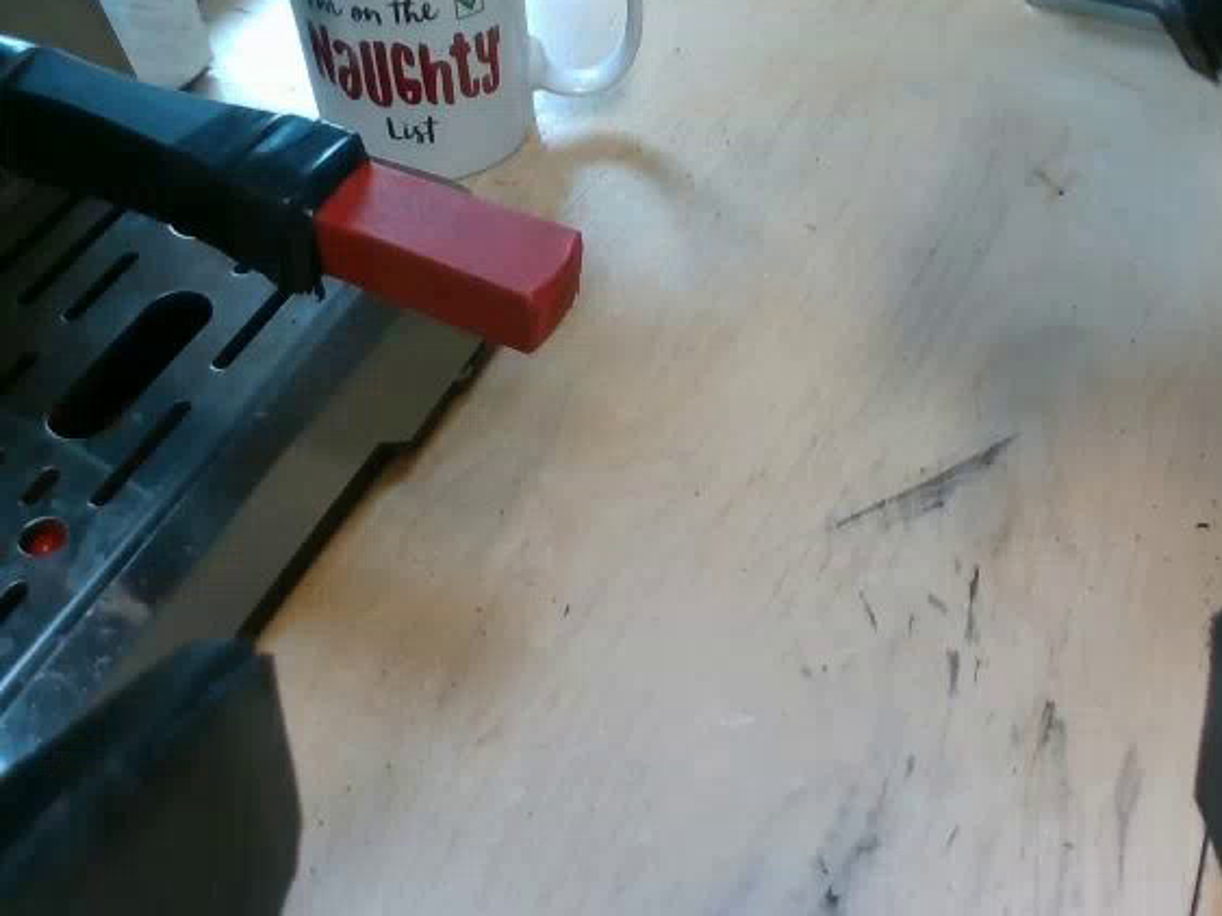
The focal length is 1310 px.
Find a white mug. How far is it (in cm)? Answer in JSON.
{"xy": [413, 27], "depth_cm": 43.9}
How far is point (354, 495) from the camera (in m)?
0.392
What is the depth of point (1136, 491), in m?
0.401
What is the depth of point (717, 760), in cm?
33.9
